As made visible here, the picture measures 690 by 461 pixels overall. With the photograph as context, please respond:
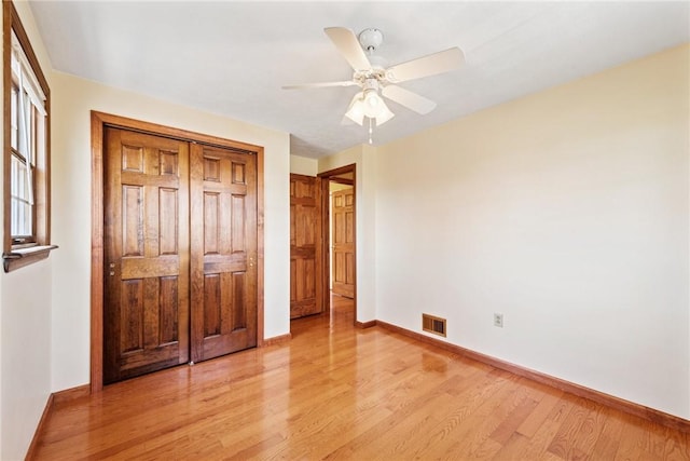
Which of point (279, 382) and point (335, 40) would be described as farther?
point (279, 382)

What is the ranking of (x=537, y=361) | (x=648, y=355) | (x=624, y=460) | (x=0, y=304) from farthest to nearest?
1. (x=537, y=361)
2. (x=648, y=355)
3. (x=624, y=460)
4. (x=0, y=304)

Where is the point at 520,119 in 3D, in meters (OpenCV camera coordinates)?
(1.49, -0.95, 2.55)

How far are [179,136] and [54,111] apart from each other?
0.79 m

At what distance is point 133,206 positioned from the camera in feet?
8.00

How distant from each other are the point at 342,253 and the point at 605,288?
3.80 metres

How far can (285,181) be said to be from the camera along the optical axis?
3.30 meters

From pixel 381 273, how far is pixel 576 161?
235 cm

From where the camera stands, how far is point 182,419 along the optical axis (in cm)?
193

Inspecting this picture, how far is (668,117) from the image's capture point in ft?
6.13

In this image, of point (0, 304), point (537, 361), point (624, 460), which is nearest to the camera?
point (0, 304)

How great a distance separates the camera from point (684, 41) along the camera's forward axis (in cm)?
179

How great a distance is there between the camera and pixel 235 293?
9.77 ft

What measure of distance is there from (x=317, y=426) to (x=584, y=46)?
286 centimetres

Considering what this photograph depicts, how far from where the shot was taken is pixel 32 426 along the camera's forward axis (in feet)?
5.40

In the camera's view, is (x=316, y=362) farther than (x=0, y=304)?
Yes

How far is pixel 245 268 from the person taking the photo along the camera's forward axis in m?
3.03

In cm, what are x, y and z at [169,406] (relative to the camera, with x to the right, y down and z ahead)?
(-121, 122, 207)

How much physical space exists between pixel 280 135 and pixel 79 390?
2746mm

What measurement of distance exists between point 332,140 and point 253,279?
73.1 inches

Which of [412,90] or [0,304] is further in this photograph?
[412,90]

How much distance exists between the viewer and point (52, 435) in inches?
69.7

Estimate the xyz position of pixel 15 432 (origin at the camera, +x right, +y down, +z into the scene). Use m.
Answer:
(-1.53, 0.94, 1.39)
